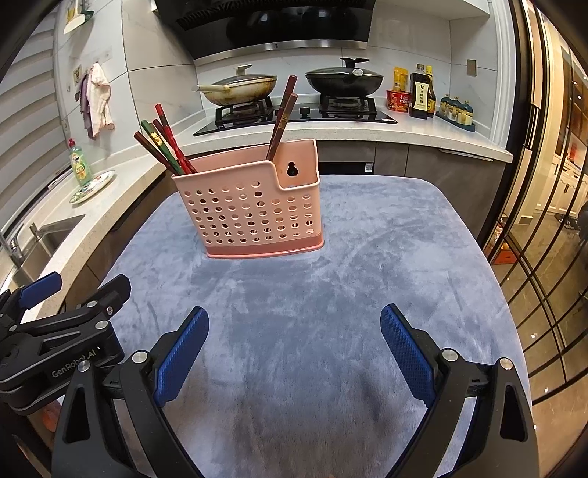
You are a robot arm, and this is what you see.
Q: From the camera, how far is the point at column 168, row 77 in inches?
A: 27.1 inches
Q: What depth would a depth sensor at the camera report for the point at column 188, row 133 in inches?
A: 32.2 inches
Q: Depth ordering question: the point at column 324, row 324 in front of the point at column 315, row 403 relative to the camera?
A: no
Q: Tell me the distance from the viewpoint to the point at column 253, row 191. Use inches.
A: 10.3 inches
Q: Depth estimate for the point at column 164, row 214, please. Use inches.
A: 18.5 inches
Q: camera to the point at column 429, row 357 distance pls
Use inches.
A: 2.8 inches
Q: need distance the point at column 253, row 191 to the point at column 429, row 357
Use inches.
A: 9.6 inches
